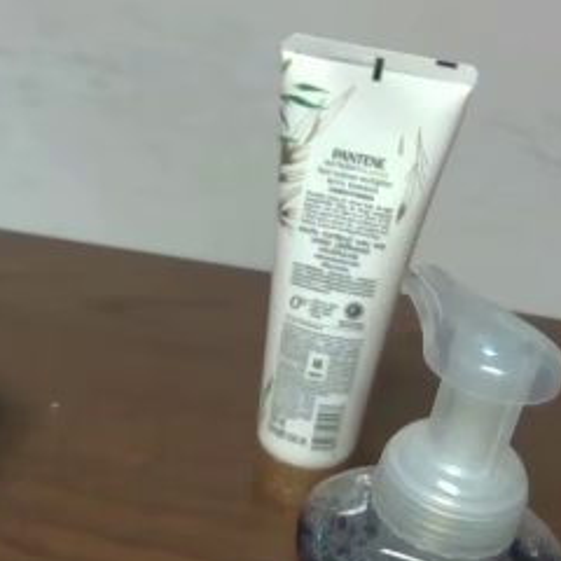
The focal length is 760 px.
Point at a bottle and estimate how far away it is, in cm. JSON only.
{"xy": [431, 557], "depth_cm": 20.3}
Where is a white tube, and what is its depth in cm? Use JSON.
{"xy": [370, 99], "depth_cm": 29.3}
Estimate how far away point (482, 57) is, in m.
0.518
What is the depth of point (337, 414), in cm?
35.0
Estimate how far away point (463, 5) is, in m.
0.503
